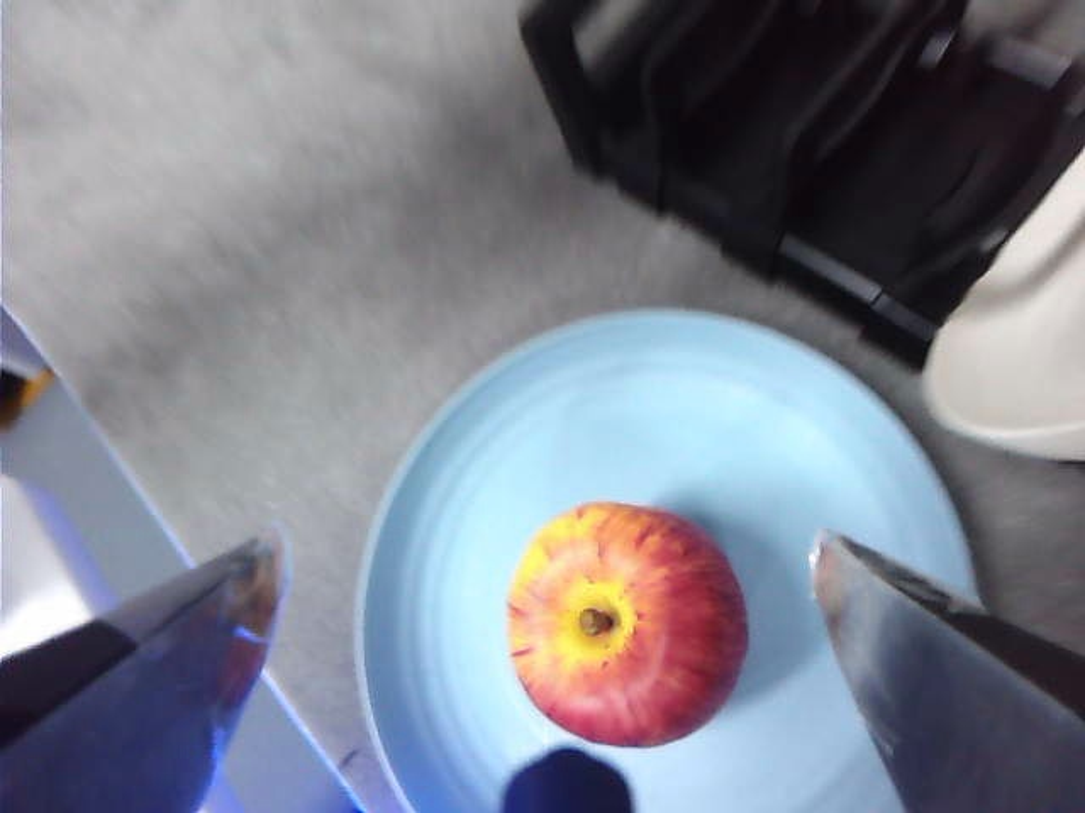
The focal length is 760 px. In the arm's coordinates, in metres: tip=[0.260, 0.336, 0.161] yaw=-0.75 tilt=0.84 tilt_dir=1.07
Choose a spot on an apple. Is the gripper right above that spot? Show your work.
Apple: pixel (628, 622)
Going straight down, the gripper lands at: (626, 622)
Offset right in the image ≈ 0.001 m
Offset up in the image ≈ 0.001 m
Image right, in the arm's axes = (cos(yaw), sin(yaw)) = (cos(-0.75), sin(-0.75)) = (0.732, -0.682)
Image up, in the arm's axes = (-sin(yaw), cos(yaw)) = (0.682, 0.732)
Move = offset right × image right + offset up × image up = 0.001 × (0.732, -0.682) + 0.001 × (0.682, 0.732) = (0.001, 0.000) m
New position = tip + move = (0.260, 0.336) + (0.001, 0.000) = (0.261, 0.336) m
Length of the move = √(0.001² + 0.000²) = 0.001 m
Lined up (within 0.02 m)? 0.001 < 0.02, so yes
